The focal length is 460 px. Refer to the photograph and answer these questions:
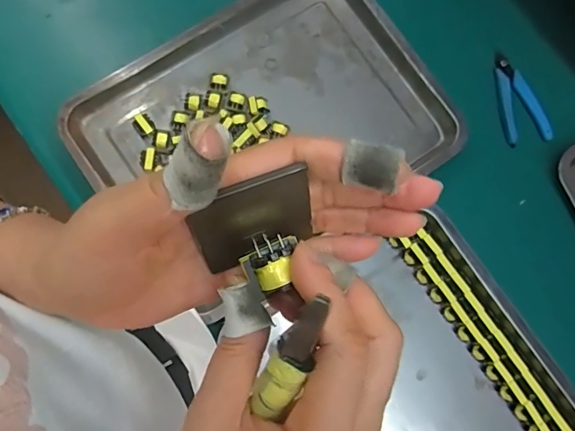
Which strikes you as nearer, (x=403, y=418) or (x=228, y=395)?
(x=228, y=395)

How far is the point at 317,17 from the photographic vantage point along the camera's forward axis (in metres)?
0.565

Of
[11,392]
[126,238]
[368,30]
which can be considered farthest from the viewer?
[368,30]

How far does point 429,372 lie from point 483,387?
0.197ft

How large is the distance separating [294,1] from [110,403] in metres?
0.501

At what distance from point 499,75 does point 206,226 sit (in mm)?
504

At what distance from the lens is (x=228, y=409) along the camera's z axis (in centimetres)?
17.0

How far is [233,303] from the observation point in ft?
0.570

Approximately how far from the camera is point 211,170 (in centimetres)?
13.7

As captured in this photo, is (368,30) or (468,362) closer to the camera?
(468,362)

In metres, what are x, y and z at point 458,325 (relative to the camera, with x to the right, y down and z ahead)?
(0.184, 0.119, 0.495)

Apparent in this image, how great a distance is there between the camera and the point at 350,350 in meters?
0.151

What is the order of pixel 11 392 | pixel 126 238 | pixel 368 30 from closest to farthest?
pixel 126 238
pixel 11 392
pixel 368 30

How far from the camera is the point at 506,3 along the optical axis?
60.9 centimetres

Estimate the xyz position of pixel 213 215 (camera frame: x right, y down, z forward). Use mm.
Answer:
(-29, 0, 179)

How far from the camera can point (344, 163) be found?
0.546ft

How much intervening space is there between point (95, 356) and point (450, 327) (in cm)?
39.2

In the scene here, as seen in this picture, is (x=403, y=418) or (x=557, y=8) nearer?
(x=403, y=418)

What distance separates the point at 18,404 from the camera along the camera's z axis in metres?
0.186

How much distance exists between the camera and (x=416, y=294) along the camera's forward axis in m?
0.517

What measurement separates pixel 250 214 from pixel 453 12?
58.3cm

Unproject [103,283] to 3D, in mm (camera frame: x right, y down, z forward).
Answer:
(-70, 26, 171)

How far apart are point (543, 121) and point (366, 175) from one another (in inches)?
19.31
